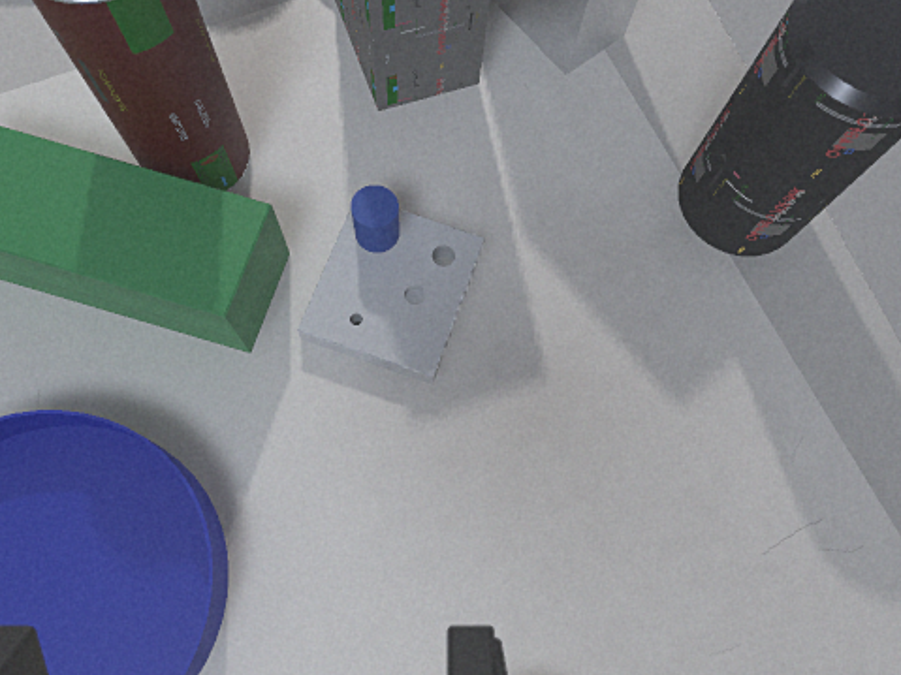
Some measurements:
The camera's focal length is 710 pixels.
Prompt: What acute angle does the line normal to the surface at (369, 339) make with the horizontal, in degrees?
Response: 90 degrees.

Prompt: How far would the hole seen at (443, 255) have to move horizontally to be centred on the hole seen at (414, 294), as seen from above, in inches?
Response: 1.0 in.

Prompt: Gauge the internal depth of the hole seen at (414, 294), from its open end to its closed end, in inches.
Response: 0.2 in.

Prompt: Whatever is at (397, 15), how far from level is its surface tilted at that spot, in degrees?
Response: 90 degrees.

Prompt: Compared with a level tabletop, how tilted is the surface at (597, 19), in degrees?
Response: 90 degrees.

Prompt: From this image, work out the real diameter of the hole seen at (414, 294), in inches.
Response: 0.4 in.

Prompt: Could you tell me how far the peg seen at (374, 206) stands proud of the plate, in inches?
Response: 1.0 in.

